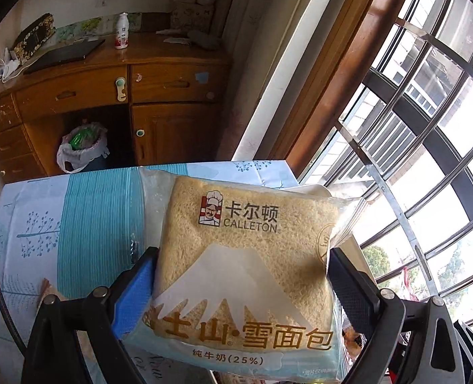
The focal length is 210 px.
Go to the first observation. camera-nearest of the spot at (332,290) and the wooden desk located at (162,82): the spot at (332,290)
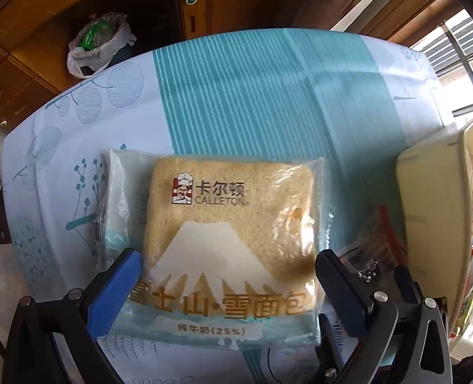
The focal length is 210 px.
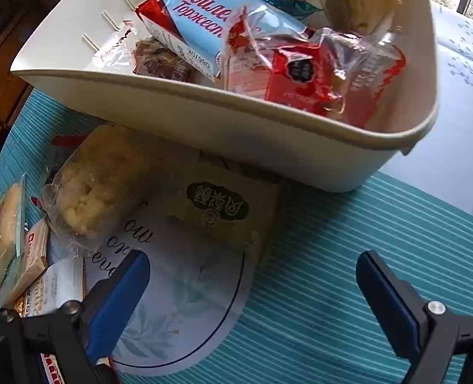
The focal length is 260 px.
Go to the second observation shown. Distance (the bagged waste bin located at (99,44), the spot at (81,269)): 86.2 cm
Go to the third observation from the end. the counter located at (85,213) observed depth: 26.4 cm
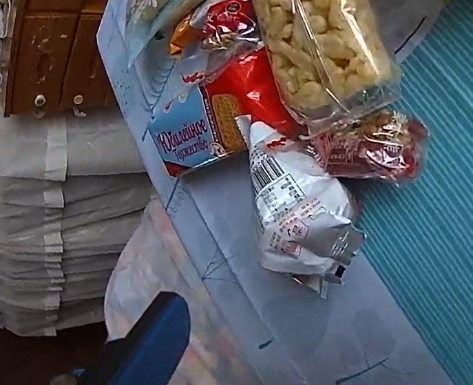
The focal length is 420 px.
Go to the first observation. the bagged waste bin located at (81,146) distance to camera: 84.2 cm
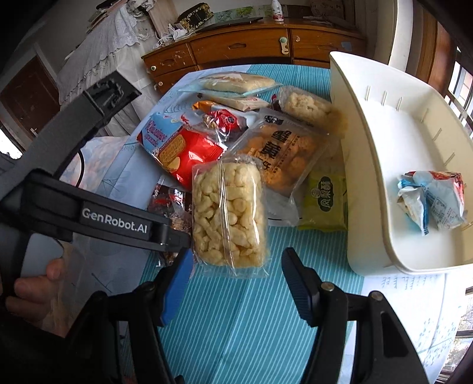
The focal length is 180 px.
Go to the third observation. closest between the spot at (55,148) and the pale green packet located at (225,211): the pale green packet located at (225,211)
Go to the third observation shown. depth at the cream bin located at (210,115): 9.1 cm
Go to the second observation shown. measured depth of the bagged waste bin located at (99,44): 52.6 cm
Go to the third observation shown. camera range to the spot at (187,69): 17.9 cm
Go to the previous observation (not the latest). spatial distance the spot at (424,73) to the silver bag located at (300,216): 10.7 cm
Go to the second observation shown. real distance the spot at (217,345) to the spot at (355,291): 7.8 cm
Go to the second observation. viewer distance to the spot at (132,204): 11.5 cm
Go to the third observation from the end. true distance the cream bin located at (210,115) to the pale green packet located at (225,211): 6.3 cm
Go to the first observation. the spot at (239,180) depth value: 38.3 cm
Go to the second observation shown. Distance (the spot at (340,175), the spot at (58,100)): 25.5 cm
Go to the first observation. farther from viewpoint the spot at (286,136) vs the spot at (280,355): the spot at (286,136)
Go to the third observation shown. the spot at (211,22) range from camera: 12.6 cm
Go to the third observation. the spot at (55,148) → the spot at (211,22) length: 19.5 cm
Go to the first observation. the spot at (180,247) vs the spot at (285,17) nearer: the spot at (180,247)
